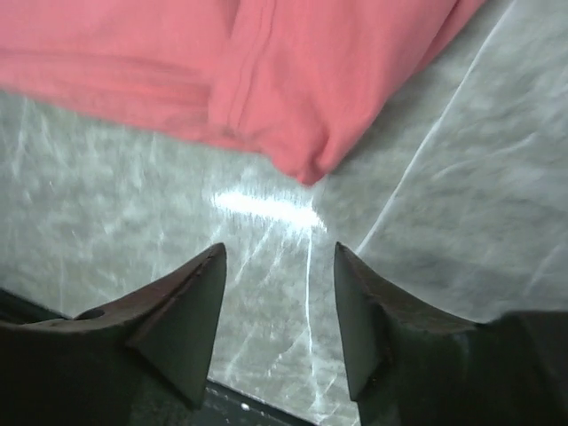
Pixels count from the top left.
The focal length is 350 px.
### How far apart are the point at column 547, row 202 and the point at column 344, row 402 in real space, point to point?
6.2 inches.

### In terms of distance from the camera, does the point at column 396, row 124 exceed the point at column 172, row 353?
Yes.

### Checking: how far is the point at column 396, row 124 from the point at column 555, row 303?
4.4 inches.

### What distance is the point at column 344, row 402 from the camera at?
8.4 inches.

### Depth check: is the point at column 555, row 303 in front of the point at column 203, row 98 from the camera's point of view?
Yes.

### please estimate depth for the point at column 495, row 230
6.5 inches.

